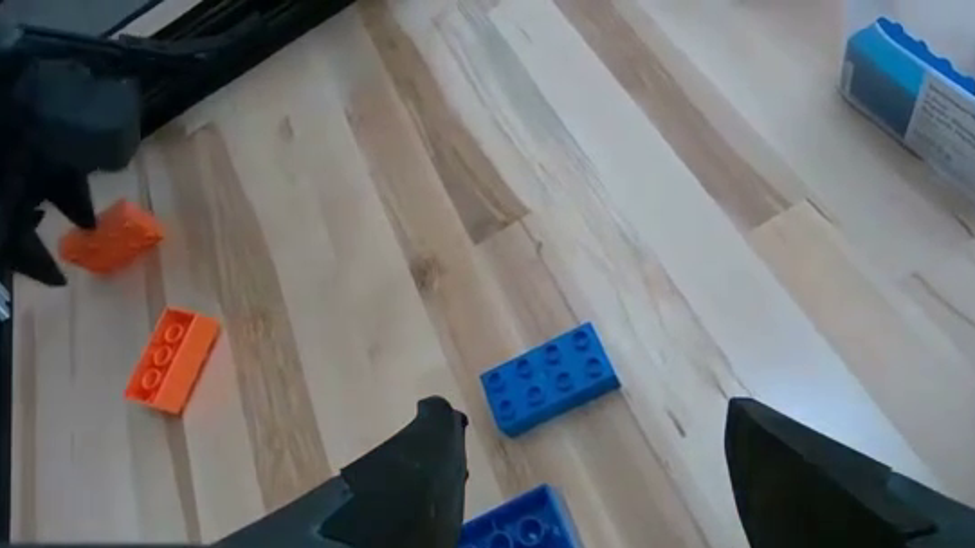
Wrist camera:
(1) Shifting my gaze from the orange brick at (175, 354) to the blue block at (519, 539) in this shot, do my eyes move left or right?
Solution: Right
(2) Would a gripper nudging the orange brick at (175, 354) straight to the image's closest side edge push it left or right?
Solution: Left
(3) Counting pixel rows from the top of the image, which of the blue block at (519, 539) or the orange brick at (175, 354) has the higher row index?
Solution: The blue block
